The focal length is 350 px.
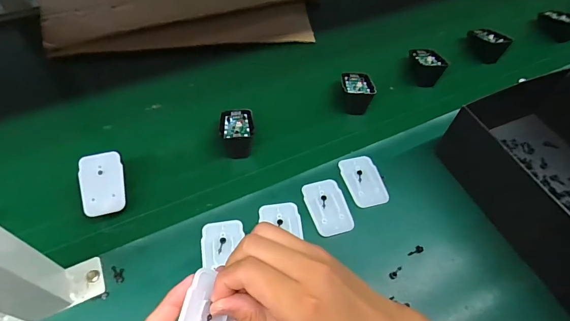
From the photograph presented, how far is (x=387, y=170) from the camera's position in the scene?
43.1cm

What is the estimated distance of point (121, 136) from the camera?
0.47 metres

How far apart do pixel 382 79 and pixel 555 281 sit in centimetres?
34.6

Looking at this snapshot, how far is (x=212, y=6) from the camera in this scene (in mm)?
637

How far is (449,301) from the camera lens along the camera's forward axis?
1.159 feet

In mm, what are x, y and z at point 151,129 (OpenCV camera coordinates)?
(-185, -43, 480)

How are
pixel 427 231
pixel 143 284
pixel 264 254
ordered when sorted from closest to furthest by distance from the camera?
pixel 264 254
pixel 143 284
pixel 427 231

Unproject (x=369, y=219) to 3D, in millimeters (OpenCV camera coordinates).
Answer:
(97, 67, 396)

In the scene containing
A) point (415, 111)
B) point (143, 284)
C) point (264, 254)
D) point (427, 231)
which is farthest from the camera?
point (415, 111)

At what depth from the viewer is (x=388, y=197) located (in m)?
0.41

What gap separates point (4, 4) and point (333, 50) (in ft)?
1.86

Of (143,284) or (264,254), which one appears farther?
(143,284)

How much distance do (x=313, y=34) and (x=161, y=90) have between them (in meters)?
0.28

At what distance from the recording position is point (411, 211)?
400 mm

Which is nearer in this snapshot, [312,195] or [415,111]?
[312,195]

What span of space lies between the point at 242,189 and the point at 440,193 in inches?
9.37

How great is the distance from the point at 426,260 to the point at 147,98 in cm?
42.9

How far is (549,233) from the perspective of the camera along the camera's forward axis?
337mm

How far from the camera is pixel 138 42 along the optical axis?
0.57m

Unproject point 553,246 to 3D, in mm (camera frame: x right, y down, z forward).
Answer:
(264, 85, 340)

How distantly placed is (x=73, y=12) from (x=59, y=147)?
11.25 inches

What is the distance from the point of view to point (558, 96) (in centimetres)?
49.9
